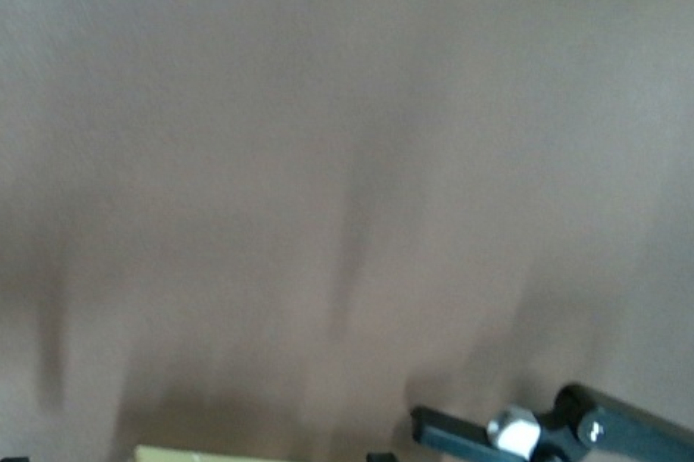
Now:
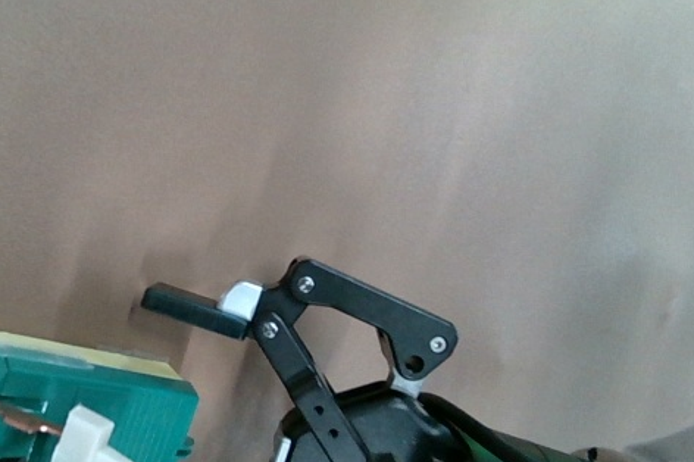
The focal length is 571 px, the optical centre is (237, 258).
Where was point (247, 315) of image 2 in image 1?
[526, 455]
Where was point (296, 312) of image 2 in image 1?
[579, 455]
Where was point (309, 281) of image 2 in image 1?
[599, 429]
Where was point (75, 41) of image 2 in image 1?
[348, 197]
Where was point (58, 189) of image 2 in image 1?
[332, 332]
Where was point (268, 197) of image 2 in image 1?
[520, 311]
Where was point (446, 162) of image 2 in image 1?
out of view
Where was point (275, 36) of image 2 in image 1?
[530, 153]
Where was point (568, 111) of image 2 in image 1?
out of view
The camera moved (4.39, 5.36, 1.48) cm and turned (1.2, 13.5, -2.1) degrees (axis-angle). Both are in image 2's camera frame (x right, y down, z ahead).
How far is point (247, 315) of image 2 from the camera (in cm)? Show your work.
Same point in image 1: (526, 455)
Lens distortion: small
Corrected for the turn = (526, 455) rotated by (-1.2, -13.5, 2.1) degrees = (367, 459)
Disparity in y = 459 - 315 = 144 px
Pixels from centre = 459 - 258 = 201 px
Depth = (focal length * move down - pixels from centre * move ahead) / disparity = (571 * 5.36 - 201 * 1.48) / 144 = (3060.56 - 297.48) / 144 = 2763.08 / 144 = 19.2 cm
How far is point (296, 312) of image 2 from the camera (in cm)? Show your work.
Same point in image 1: (579, 455)
Lens distortion: small
Corrected for the turn = (579, 455) rotated by (-1.2, -13.5, 2.1) degrees = (411, 457)
Disparity in y = 457 - 312 = 145 px
Pixels from centre = 457 - 258 = 199 px
Depth = (focal length * move down - pixels from centre * move ahead) / disparity = (571 * 5.36 - 199 * 1.48) / 145 = (3060.56 - 294.52) / 145 = 2766.04 / 145 = 19.1 cm
